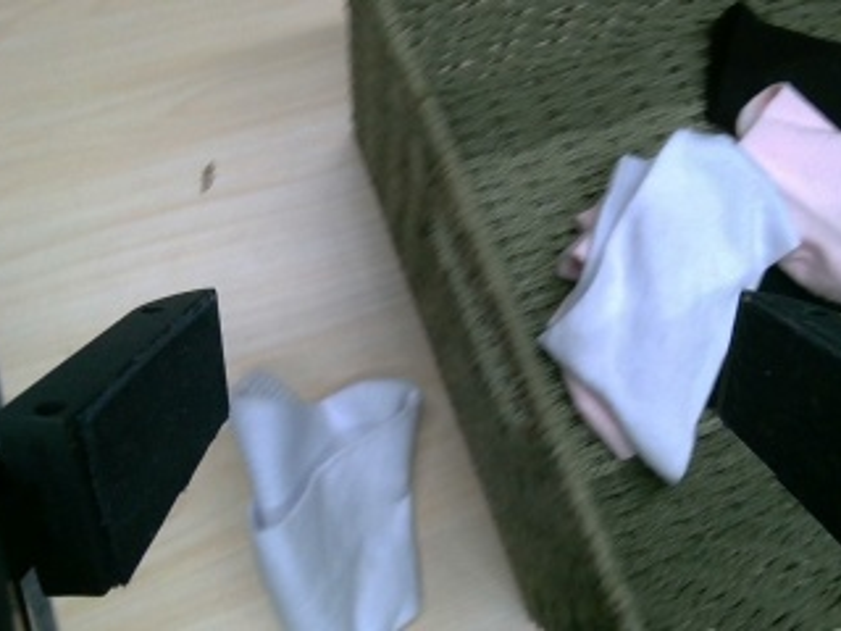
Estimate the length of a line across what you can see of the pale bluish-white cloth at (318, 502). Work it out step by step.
True span ~ 6.8 cm
Edges: (256, 502), (411, 502)
Span in the image = 411 - 256 = 155 px
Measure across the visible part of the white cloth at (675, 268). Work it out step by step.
True span ~ 13.6 cm
Edges: (608, 405), (736, 146)
Span in the image = sqrt((736 - 608)**2 + (405 - 146)**2) = 289 px
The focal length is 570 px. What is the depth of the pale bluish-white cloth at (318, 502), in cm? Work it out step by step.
Distance = focal length * true span / span in the image = 570 * 6.8 / 155 = 25.0 cm
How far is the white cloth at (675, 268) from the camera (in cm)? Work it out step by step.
Distance = focal length * true span / span in the image = 570 * 13.6 / 289 = 26.8 cm
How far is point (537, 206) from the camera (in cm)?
29.5
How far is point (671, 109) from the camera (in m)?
0.318
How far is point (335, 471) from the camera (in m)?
0.258
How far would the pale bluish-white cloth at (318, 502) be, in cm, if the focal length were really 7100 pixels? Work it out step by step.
Distance = focal length * true span / span in the image = 7100 * 6.8 / 155 = 311.5 cm
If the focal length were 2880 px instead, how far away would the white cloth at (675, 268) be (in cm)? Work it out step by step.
Distance = focal length * true span / span in the image = 2880 * 13.6 / 289 = 135.5 cm
